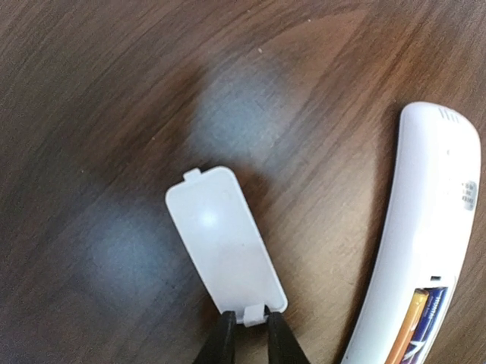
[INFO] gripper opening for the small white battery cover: 26 millimetres
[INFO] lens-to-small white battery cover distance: 89 millimetres
